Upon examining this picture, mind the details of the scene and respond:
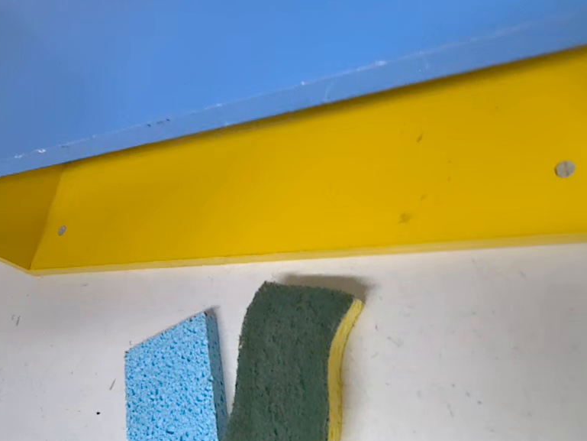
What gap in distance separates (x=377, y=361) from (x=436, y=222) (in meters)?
0.08

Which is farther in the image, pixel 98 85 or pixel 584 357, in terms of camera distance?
pixel 98 85

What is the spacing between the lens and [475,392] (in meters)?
0.26

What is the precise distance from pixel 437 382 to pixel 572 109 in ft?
0.52

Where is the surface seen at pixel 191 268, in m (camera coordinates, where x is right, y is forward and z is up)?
(-0.079, 0.404, -0.037)

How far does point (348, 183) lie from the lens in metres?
0.35

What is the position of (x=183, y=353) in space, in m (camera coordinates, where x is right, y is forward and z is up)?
(-0.075, 0.350, -0.087)

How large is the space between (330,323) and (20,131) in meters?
0.21

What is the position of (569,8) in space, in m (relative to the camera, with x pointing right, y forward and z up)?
(0.083, 0.159, 0.058)

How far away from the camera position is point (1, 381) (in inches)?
18.36

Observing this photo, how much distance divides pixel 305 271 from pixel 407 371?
0.10 meters

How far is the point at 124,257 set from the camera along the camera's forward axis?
17.09 inches

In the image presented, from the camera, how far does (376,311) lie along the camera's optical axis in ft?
1.00

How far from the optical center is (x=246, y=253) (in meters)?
0.37

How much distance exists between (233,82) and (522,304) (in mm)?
178

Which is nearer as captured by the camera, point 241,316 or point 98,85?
point 98,85

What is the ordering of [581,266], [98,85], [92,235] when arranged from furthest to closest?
[92,235]
[98,85]
[581,266]

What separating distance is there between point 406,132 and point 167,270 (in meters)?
0.21

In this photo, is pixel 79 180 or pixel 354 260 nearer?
pixel 354 260

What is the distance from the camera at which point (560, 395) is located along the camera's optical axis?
0.769ft

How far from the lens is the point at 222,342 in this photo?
35.6 centimetres

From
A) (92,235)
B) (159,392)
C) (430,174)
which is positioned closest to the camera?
(430,174)

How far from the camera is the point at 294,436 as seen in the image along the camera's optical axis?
0.894ft
